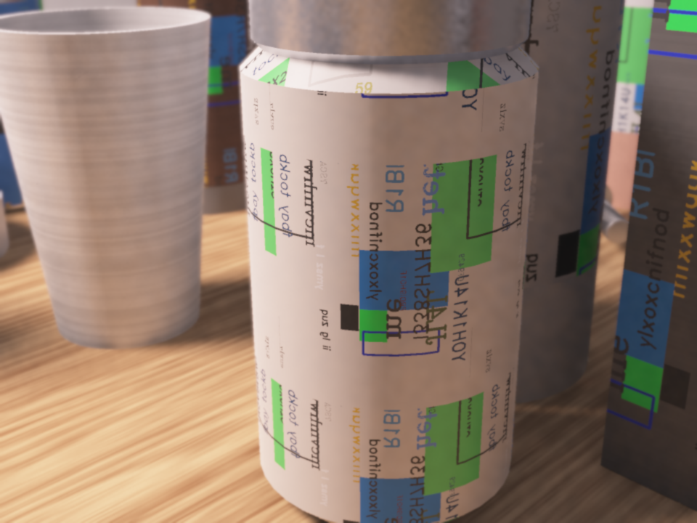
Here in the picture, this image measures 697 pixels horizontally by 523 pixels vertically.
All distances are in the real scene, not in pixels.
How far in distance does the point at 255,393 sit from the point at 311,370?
8.8cm

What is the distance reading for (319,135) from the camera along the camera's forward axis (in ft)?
0.61

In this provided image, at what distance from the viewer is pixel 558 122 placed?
25.2 centimetres

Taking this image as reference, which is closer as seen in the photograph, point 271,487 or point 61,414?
point 271,487

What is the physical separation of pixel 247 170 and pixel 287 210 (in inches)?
0.76

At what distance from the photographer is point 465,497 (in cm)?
22.1

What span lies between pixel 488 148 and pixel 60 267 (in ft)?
0.59

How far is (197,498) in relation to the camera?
0.785 ft

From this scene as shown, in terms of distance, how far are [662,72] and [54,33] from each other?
0.17 metres

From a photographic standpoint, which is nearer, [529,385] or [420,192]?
[420,192]

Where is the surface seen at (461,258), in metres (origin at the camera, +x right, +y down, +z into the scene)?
(0.025, -0.001, 0.195)

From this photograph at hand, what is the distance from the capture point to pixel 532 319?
0.27m

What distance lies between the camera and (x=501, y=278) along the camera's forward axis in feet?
0.67

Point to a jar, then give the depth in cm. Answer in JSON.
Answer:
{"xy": [388, 249], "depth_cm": 19.1}

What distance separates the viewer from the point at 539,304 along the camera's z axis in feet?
0.89

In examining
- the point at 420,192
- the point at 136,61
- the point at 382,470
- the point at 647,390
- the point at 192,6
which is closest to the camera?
the point at 420,192

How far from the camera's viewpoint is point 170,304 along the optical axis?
0.32 meters

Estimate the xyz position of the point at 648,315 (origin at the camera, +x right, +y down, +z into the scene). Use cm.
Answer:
(7.6, 1.4, 22.7)
